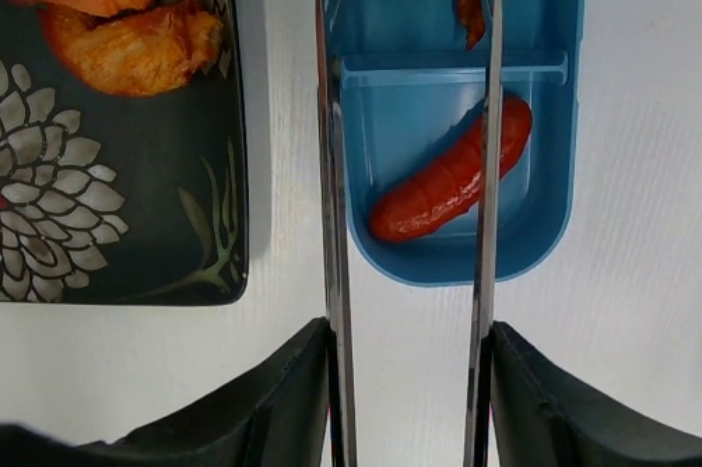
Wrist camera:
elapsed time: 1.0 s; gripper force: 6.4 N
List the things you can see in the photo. A dark plate with a floral pattern, some orange-brown food, a blue divided container, a red sausage and the gripper's fingers are in view on a white surface.
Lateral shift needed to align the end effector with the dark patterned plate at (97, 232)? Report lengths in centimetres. left: 16.3
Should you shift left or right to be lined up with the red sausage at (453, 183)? right
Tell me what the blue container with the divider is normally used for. It is normally used for holding food in separate compartments.
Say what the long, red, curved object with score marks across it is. It is a sausage.
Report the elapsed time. The elapsed time is 1.0 s.
